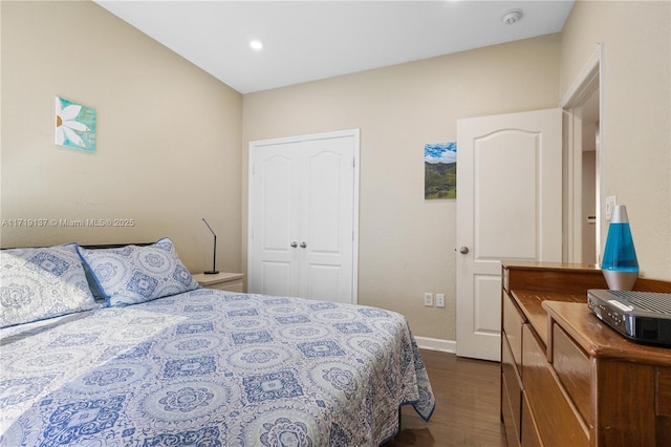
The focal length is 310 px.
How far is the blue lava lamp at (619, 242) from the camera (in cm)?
105.0
